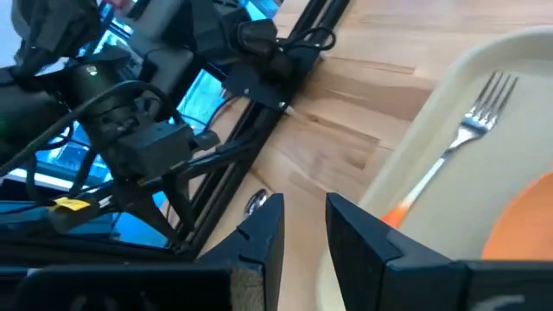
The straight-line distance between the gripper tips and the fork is 25 centimetres.
